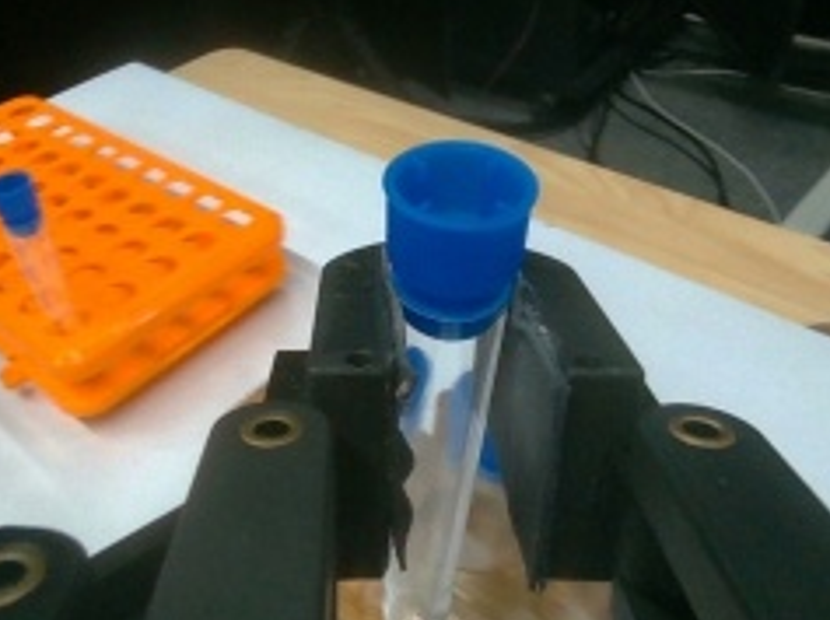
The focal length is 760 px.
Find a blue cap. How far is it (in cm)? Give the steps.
Position in the image: (457, 183)
Edge pixels: (460, 141), (460, 338)
Span in the image = 338 - 141 = 197 px
True span ≈ 1.9 cm
Distance from the camera = focal length × true span / span in the image = 760 × 1.9 / 197 = 7.3 cm
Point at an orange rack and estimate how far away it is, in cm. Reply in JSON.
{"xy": [162, 239], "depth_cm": 34.8}
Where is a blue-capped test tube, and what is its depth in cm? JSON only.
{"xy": [8, 190], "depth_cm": 26.1}
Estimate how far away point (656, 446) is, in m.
0.067
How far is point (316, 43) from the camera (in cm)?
166.8
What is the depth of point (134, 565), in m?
0.064
